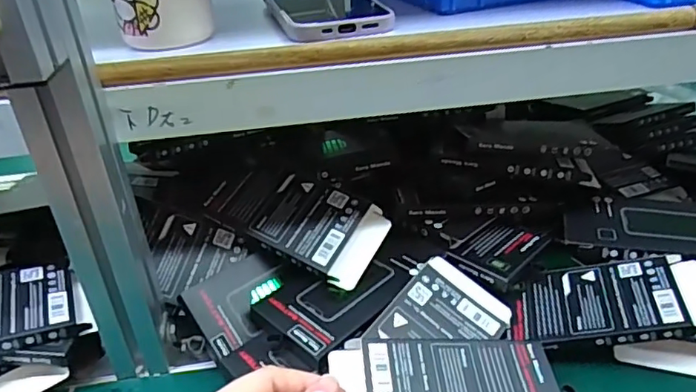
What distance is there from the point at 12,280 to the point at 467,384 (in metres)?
0.352

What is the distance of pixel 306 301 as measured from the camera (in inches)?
17.11

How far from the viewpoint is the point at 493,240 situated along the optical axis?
493 millimetres

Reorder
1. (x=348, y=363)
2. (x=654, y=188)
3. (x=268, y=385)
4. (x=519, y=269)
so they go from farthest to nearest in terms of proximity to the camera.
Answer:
(x=654, y=188), (x=519, y=269), (x=348, y=363), (x=268, y=385)

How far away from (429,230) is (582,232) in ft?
0.423

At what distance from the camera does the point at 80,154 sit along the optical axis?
0.340m

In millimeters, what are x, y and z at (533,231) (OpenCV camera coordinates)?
(166, 31, 500)

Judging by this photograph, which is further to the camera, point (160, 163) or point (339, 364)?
point (160, 163)

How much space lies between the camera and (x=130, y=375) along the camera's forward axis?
0.431 m

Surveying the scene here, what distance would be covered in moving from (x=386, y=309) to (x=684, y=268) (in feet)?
0.752

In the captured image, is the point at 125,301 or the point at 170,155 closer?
the point at 125,301

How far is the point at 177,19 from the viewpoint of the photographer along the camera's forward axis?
14.48 inches

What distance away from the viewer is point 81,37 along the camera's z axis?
0.332 meters

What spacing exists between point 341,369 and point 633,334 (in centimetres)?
20.6

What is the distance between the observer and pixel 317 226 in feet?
1.517

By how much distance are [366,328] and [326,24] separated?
0.214 meters

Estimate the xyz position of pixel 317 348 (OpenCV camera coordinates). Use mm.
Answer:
(-21, 108, 395)

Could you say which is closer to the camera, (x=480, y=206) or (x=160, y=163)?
(x=480, y=206)

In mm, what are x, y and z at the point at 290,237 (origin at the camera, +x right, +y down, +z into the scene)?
(-47, 34, 457)

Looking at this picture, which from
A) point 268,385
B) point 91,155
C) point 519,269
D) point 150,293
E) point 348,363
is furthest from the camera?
point 519,269

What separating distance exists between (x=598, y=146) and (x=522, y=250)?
0.482 feet

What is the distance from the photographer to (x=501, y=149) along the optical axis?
509 mm

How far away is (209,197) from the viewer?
480 mm
